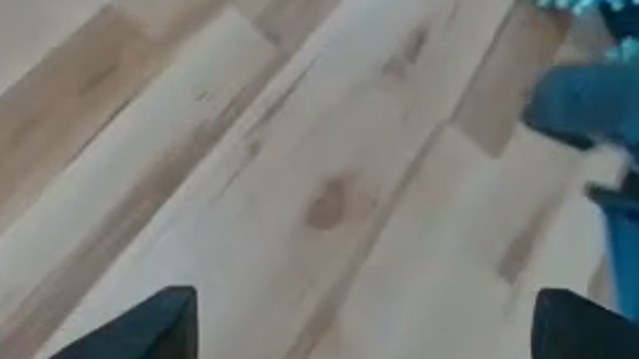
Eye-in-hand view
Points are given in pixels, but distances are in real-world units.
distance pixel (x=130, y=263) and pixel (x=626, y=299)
20.9 cm

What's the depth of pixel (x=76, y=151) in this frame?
34.9 cm

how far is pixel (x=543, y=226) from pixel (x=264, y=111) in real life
18.3 cm

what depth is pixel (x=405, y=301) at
39.4 cm

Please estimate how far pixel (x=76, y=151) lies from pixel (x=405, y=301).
17.9 cm

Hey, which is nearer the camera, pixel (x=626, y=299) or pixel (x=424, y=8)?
pixel (x=626, y=299)

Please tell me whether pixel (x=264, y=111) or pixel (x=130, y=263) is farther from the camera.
pixel (x=264, y=111)

